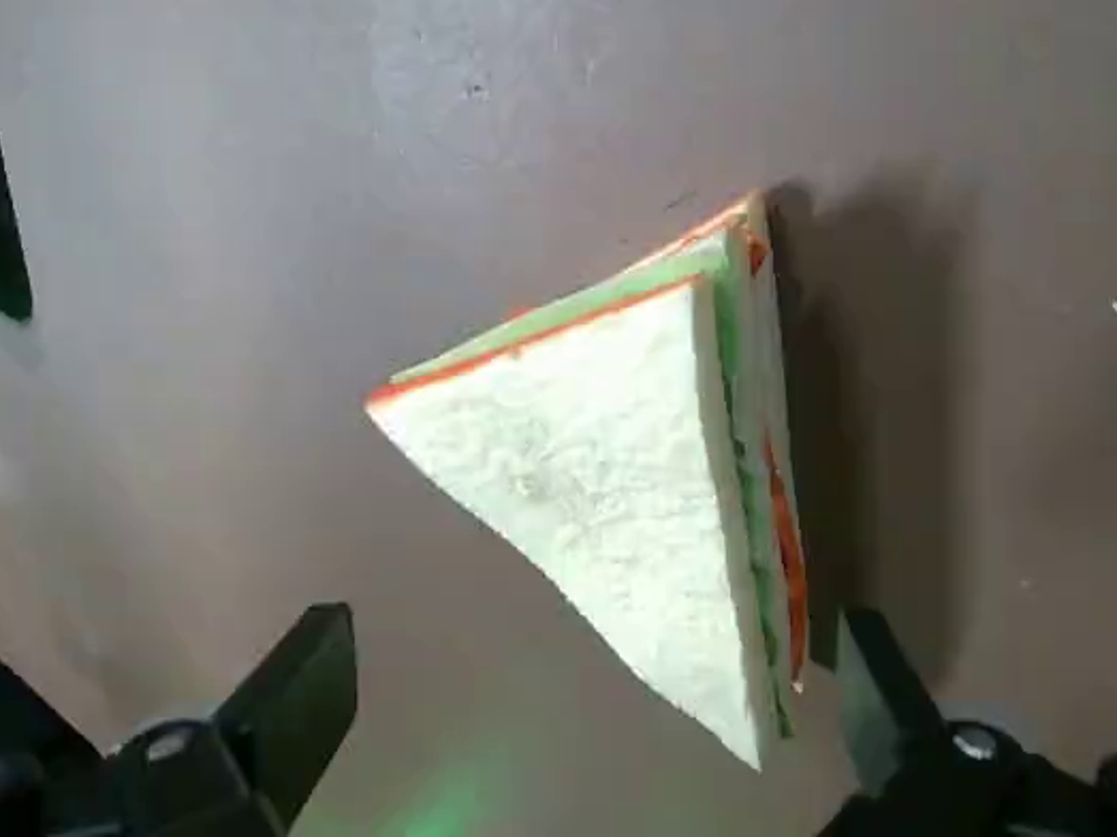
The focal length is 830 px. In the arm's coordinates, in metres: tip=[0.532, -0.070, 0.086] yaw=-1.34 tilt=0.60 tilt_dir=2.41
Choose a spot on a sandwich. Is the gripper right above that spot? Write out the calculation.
Sandwich: at (605, 477)
Where the gripper would land: (694, 505)
Error right in the image ≈ -0.024 m
Error up in the image ≈ 0.000 m
Image right, in the arm's axes = (cos(yaw), sin(yaw)) = (cos(-1.34), sin(-1.34)) = (0.229, -0.973)
Image up, in the arm's axes = (-sin(yaw), cos(yaw)) = (0.973, 0.229)
Move = error right · image right + error up · image up = -0.024 · (0.229, -0.973) + 0.000 · (0.973, 0.229) = (-0.005, 0.023) m
New position = tip + move = (0.532, -0.070) + (-0.005, 0.023) = (0.527, -0.047) m
Length of the move = √((-0.005)² + 0.023²) = 0.024 m
Lined up (within 0.02 m)? 0.024 ≥ 0.02, so no
